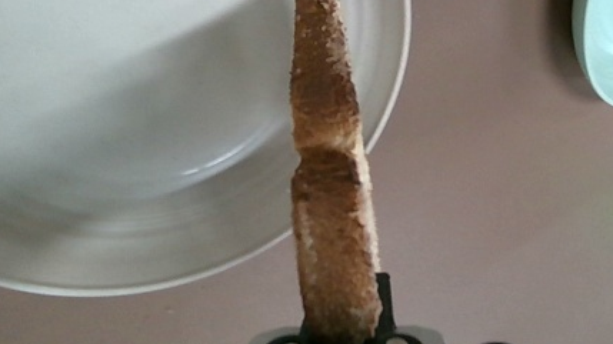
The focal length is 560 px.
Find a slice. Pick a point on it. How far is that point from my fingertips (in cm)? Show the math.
Where the fingertips would meet: at (355, 305), depth ≈ 16.4 cm
Slice: at (330, 204), depth ≈ 11.9 cm
Ahead = object depth - fingertip depth = 11.9 - 16.4 = -4.5 cm
Right of the fingertips ≈ -0.3 cm
Down from the fingertips ≈ -3.9 cm
Straight-line distance = √(ahead² + right² + down²) = √((-4.5)² + (-0.3)² + (-3.9)²) = 6.0 cm
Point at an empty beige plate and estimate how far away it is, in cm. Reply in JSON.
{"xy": [102, 33], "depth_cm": 19.5}
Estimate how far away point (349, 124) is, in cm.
13.4
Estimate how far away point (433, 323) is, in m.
0.42
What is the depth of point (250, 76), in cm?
23.4
